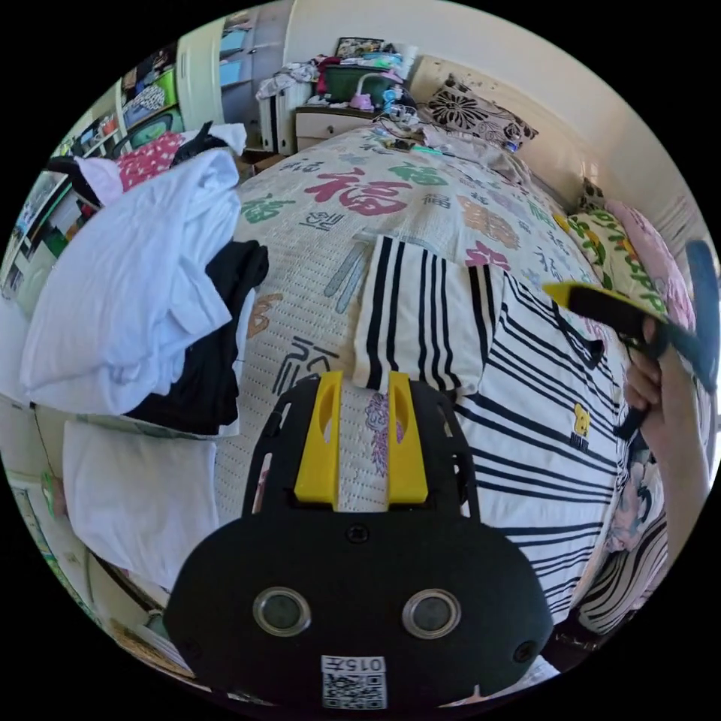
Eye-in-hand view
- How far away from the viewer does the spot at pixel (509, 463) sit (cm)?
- around 24.9 cm
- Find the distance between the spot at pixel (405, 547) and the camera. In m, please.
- around 0.042 m
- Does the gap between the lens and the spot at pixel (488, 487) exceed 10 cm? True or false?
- true
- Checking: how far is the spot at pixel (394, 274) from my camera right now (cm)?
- around 28.7 cm
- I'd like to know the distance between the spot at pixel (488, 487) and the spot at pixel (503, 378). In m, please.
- around 0.162 m
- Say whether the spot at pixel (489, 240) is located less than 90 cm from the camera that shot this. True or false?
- true
